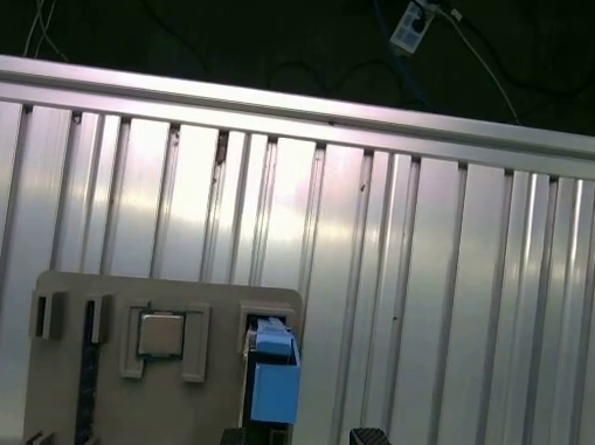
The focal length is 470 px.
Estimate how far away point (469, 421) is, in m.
0.378
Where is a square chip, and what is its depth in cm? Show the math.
Position in the image: (160, 332)
Opposite edges: (159, 357), (162, 311)
Apparent size = √((162 − 159)² + (357 − 311)²) = 46 px
Real size ≈ 3.5 cm
Depth = focal length × real size ÷ apparent size = 470 × 3.5 ÷ 46 = 35.8 cm
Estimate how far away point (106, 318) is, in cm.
35.3
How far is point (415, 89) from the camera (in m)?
1.248
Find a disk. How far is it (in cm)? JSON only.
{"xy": [275, 381], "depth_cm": 21.3}
